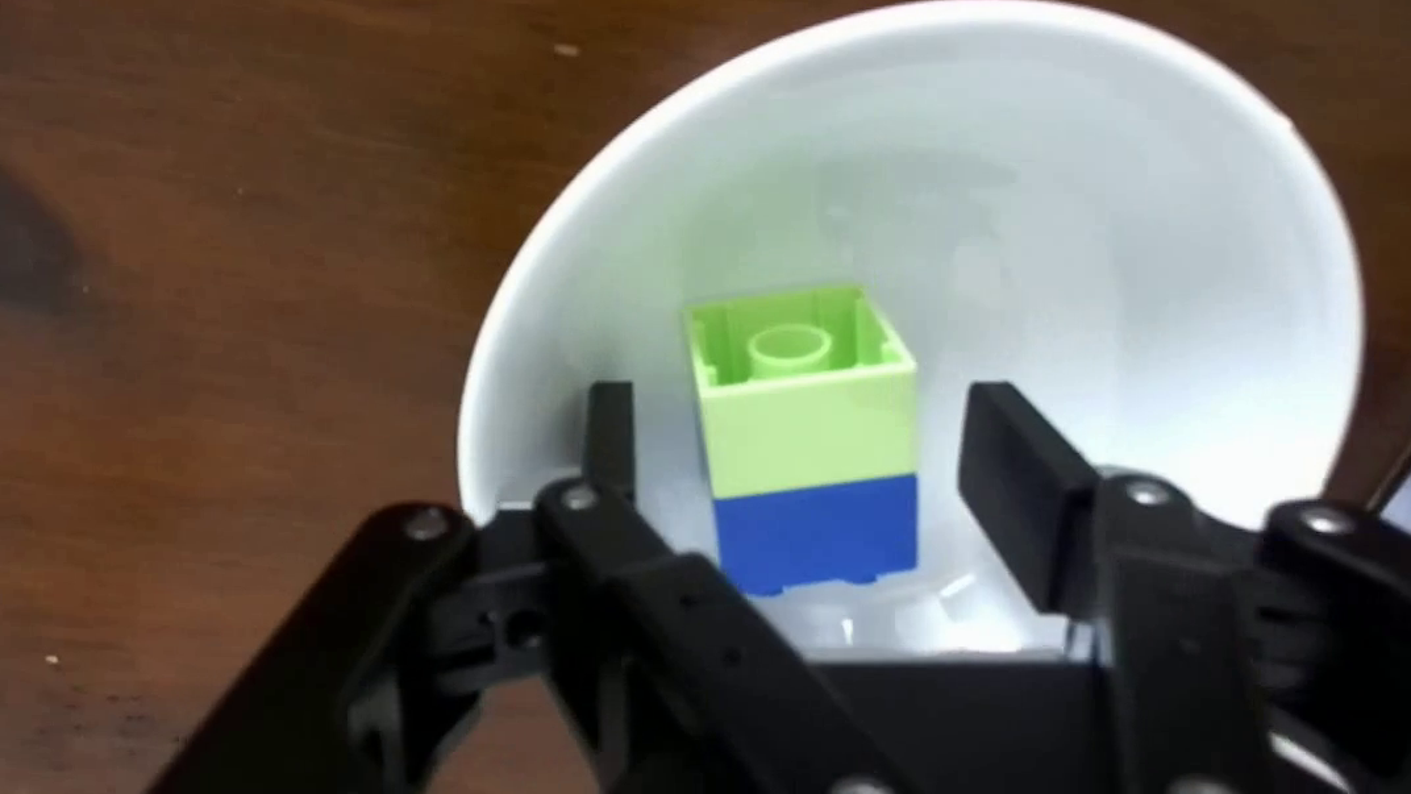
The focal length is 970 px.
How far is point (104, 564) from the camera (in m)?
0.189
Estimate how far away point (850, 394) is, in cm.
14.0
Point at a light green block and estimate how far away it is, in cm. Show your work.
Position in the image: (804, 428)
Edge pixels: (699, 404), (916, 374)
Apparent size = √((916 − 699)² + (404 − 374)²) = 219 px
Actual size ≈ 3.2 cm
Distance from the camera = focal length × actual size / apparent size = 970 × 3.2 / 219 = 14.2 cm
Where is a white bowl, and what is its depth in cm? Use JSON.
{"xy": [1135, 163], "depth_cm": 14.2}
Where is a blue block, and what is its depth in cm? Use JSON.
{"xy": [815, 535], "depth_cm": 14.7}
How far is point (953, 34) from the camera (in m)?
0.121
